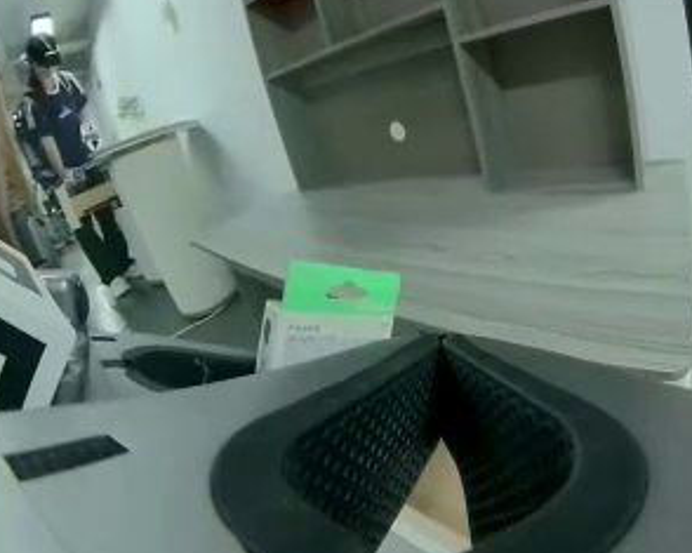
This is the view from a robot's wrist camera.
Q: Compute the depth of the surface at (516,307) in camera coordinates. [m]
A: 0.305 m
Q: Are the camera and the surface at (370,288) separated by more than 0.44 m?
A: no
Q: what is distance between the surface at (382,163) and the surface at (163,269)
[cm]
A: 100.1 cm
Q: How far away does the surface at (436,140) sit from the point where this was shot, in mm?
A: 697 mm
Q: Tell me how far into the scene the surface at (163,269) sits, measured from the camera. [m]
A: 1.417 m
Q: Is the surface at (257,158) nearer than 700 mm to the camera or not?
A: no
